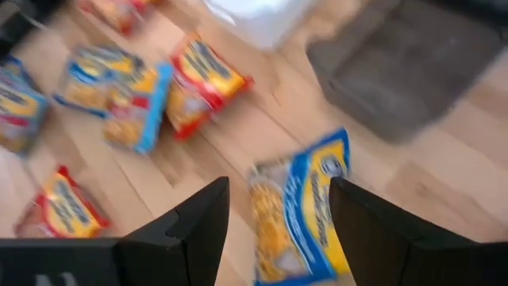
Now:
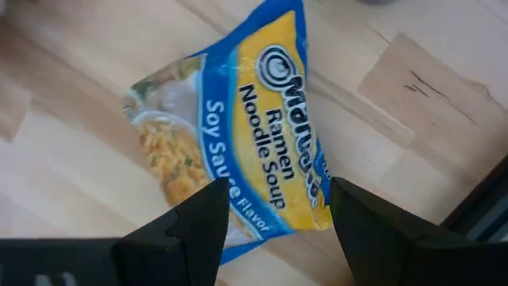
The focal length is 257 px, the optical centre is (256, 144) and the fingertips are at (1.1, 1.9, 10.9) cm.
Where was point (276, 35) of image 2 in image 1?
[332, 149]
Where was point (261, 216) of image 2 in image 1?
[312, 251]
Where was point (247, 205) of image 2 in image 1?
[304, 241]
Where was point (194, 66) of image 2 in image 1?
[289, 159]
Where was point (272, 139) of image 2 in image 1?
[323, 201]
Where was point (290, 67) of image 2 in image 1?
[338, 166]
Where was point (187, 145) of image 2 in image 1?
[275, 199]
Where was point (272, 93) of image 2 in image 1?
[327, 176]
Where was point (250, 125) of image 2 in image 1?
[312, 192]
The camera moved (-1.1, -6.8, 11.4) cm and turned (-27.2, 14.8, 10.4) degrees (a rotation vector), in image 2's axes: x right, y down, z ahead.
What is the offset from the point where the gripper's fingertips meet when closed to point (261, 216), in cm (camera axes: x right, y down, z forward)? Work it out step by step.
Same point in image 1: (312, 251)
Lens distortion: small
Corrected for the turn = (312, 251) rotated by (27.2, -14.8, -10.4) degrees = (248, 118)
Parallax in y = 118 - 216 = -98 px
Pixels from centre = 118 - 144 = -26 px
Depth = (focal length * move down - pixels from centre * move ahead) / parallax = (257 * (-6.8) - (-26) * 11.4) / (-98) = (-1747.6 - (-296.4)) / (-98) = -1451.2 / (-98) = 14.8 cm
Right of the camera = (x - centre x) * depth / focal length = (261 - 256) * 14.8 / 257 = 0.3 cm
Down from the camera = (y - centre y) * depth / focal length = (216 - 144) * 14.8 / 257 = 4.1 cm
Offset = (right, down, depth) - fingertips = (0.3, 4.1, 14.8) - (1.1, 1.9, 10.9) = (-0.8, 2.2, 3.9) cm
Would closing now pinch that exact spot? no
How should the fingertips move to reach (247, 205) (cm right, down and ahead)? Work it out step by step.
Same point in image 1: (304, 241)
Lens distortion: small
Corrected for the turn = (304, 241) rotated by (27.2, -14.8, -10.4) degrees = (240, 111)
Parallax in y = 111 - 205 = -94 px
Pixels from centre = 111 - 144 = -33 px
Depth = (focal length * move down - pixels from centre * move ahead) / parallax = (257 * (-6.8) - (-33) * 11.4) / (-94) = (-1747.6 - (-376.2)) / (-94) = -1371.4 / (-94) = 14.6 cm
Right of the camera = (x - centre x) * depth / focal length = (247 - 256) * 14.6 / 257 = -0.5 cm
Down from the camera = (y - centre y) * depth / focal length = (205 - 144) * 14.6 / 257 = 3.5 cm
Offset = (right, down, depth) - fingertips = (-0.5, 3.5, 14.6) - (1.1, 1.9, 10.9) = (-1.6, 1.6, 3.7) cm
Would closing now pinch that exact spot? no
